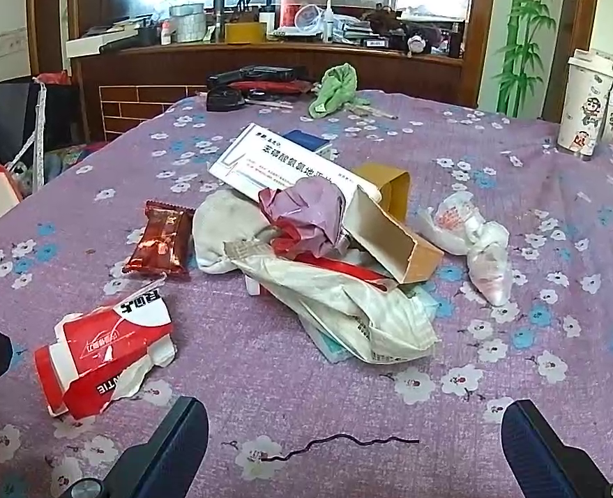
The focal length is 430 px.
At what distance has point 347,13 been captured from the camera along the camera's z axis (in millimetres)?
1014

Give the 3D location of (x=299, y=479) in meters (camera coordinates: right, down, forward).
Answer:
(-0.005, 0.103, 0.174)

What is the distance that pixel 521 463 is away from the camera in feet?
0.28

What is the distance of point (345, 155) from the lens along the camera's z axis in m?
0.52

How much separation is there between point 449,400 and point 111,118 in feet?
4.51

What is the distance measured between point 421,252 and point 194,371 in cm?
14.5

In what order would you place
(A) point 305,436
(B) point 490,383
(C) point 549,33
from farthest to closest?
(C) point 549,33 → (B) point 490,383 → (A) point 305,436

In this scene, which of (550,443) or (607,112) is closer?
(550,443)

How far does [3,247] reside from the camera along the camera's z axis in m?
0.34

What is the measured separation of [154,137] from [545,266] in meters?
0.52

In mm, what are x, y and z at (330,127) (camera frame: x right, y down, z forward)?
(34, -182, 626)

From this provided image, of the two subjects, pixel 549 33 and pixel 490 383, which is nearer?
pixel 490 383

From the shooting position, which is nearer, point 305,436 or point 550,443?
point 550,443

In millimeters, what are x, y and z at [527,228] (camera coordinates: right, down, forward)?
(216, -24, 382)

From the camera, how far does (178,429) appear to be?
0.302ft

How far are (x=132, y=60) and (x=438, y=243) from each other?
3.791ft

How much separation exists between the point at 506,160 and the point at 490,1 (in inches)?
21.32

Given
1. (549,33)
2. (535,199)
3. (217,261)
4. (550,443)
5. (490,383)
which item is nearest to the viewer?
(550,443)

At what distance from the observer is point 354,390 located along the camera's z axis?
221mm

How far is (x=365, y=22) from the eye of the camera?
0.96 meters

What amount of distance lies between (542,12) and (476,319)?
1.03 meters

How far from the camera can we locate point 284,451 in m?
0.19

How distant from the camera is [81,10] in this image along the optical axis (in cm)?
113.7
